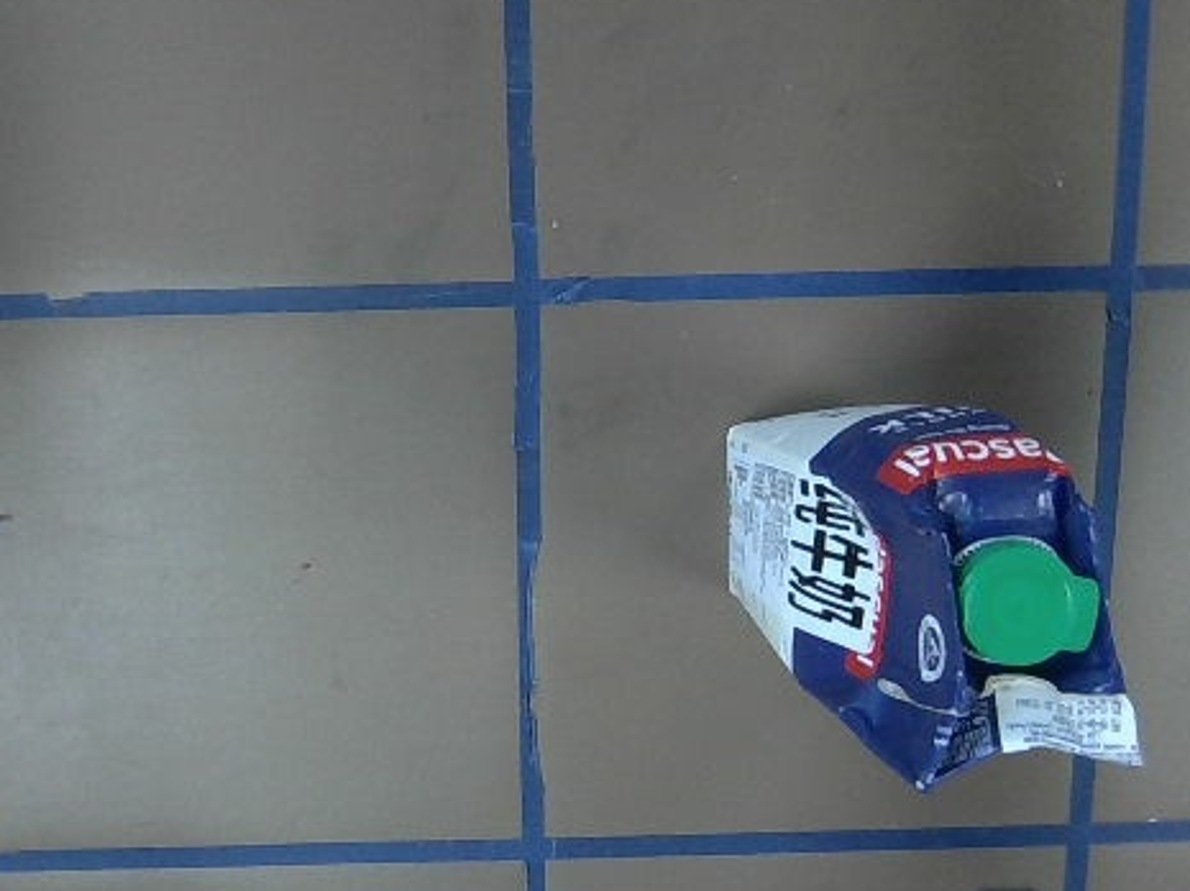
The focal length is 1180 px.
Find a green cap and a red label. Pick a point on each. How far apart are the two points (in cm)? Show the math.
Green cap: pixel (1027, 608), depth ≈ 30.2 cm
Red label: pixel (912, 467), depth ≈ 32.2 cm
Gap in the image plane ≈ 4.3 cm
Depth gap = 32.2 - 30.2 = 2.0 cm
Straight-line distance = √(gap in the image plane² + depth gap²) = √(4.3² + 2.0²) = 4.7 cm
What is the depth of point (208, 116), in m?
0.461
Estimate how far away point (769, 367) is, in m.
0.482
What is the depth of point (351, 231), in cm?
47.0
